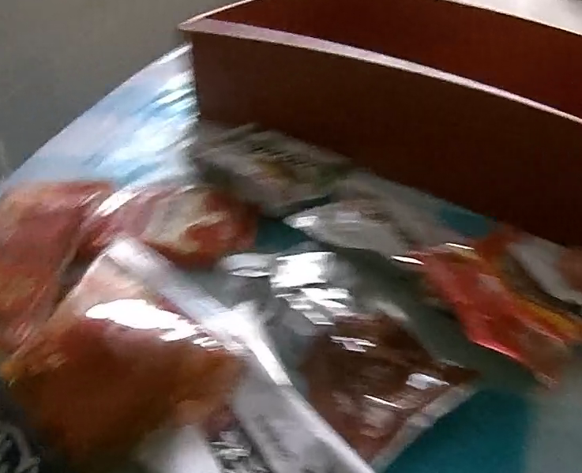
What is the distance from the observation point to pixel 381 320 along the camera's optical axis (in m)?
0.23

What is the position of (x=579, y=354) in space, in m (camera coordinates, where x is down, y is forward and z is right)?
(0.047, 0.228, 0.124)

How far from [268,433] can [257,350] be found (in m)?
0.03

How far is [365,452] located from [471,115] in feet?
0.57

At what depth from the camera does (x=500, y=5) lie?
1.47 meters

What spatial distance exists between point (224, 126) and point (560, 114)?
0.686 feet

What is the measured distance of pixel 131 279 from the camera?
0.747 feet

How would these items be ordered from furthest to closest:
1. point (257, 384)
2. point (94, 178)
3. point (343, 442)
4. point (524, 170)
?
point (94, 178), point (524, 170), point (257, 384), point (343, 442)

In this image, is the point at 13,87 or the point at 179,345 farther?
the point at 13,87

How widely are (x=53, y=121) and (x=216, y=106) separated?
251mm

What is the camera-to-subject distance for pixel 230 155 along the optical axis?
1.025ft

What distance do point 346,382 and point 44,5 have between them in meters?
0.47

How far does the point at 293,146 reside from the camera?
32.8 cm

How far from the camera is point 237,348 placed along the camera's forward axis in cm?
20.5

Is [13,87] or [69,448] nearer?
[69,448]

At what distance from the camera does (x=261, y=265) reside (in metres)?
0.25

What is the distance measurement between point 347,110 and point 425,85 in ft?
0.17

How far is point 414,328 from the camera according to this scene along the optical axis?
232mm

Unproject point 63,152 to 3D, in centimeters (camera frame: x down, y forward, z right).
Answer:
(-6.2, 37.7, -15.2)

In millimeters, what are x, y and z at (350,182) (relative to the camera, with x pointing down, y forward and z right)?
(-29, 308, 30)

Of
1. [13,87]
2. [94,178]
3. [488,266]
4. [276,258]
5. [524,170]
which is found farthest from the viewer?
[13,87]

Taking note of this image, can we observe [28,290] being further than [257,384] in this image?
Yes

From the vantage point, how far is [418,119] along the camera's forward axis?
29.8cm
